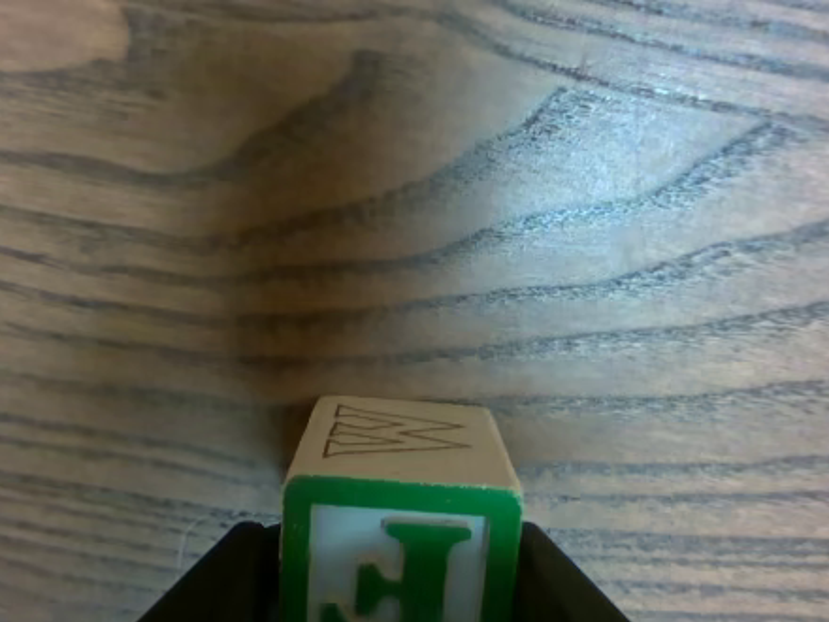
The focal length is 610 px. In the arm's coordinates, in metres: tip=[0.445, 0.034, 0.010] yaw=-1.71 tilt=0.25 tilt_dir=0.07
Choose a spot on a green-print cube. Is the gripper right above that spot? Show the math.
Green-print cube: at (404, 500)
Going straight down, the gripper lands at: (365, 557)
Gap right in the image ≈ 0.006 m
Gap up in the image ≈ 0.018 m
Image right, in the arm's axes = (cos(yaw), sin(yaw)) = (cos(-1.71), sin(-1.71)) = (-0.139, -0.990)
Image up, in the arm's axes = (-sin(yaw), cos(yaw)) = (0.990, -0.139)
Move = gap right × image right + gap up × image up = 0.006 × (-0.139, -0.990) + 0.018 × (0.990, -0.139) = (0.017, -0.008) m
Goal = tip + move = (0.445, 0.034) + (0.017, -0.008) = (0.462, 0.026) m
Distance to move = √(0.017² + (-0.008)²) = 0.019 m
Lined up (within 0.02 m)? 0.019 < 0.02, so yes
